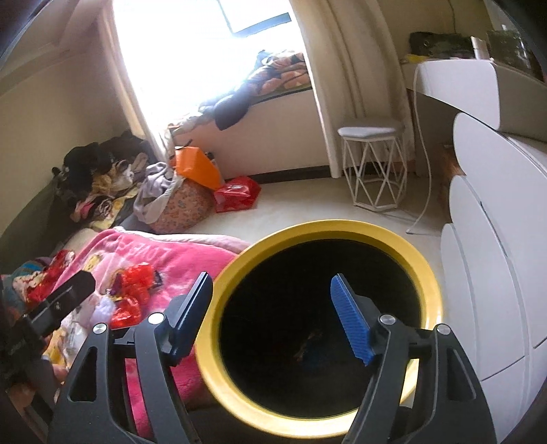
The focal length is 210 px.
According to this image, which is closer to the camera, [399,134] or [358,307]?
[358,307]

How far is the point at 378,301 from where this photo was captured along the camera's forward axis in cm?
25.4

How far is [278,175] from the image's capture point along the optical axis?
63.40 inches

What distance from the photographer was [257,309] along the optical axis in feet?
0.968

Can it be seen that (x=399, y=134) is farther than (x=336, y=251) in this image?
Yes

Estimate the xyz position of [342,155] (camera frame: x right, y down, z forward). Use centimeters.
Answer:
(37.7, -36.6, 104.0)

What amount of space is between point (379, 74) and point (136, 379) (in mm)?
1421

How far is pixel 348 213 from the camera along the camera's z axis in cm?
109.7

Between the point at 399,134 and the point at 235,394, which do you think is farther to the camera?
the point at 399,134

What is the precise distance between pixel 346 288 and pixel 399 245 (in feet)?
0.524

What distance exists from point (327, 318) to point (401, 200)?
94.6cm

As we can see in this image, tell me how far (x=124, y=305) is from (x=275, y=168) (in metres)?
1.460

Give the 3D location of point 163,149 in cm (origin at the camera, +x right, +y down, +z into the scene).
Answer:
(-98.6, -67.4, 164.2)

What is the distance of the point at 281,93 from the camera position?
115.6 centimetres

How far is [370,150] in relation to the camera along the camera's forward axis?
0.899 metres

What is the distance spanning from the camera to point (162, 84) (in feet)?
5.118

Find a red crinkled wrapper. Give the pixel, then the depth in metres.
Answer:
(137, 280), 0.295 metres

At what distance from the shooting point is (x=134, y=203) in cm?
137.5
